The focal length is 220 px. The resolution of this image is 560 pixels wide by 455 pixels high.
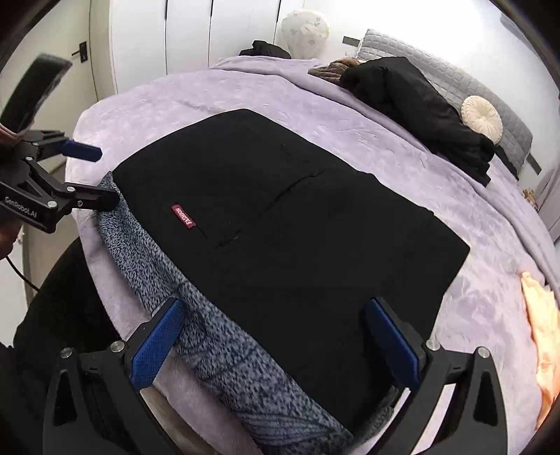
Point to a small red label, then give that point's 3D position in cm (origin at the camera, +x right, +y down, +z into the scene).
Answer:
[183,216], at (-5.7, -1.4, 12.5)

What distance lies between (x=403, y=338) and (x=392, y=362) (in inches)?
0.49

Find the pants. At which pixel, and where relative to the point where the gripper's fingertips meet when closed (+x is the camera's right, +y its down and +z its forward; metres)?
(280, 224), offset (0.002, -0.045, -0.008)

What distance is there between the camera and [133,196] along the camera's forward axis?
0.137m

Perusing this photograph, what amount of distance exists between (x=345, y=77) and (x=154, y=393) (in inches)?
26.84

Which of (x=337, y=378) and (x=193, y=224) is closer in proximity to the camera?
(x=337, y=378)

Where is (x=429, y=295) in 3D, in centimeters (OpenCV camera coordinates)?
(9.5, 3.5, 10.3)

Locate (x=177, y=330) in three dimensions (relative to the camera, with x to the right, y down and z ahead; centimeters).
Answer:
(-4.8, 4.5, 9.1)

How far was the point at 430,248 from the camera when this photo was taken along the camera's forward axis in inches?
4.70

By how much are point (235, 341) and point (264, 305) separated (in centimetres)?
2.2

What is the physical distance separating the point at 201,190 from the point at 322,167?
89 mm

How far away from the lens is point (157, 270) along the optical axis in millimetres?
112

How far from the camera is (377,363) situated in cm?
8.3

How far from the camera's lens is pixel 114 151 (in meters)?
0.236

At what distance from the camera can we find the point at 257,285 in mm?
102

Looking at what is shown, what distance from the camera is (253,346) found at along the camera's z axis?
0.281 ft

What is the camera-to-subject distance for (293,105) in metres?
0.385

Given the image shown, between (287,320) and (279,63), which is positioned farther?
(279,63)

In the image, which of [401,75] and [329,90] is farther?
[329,90]
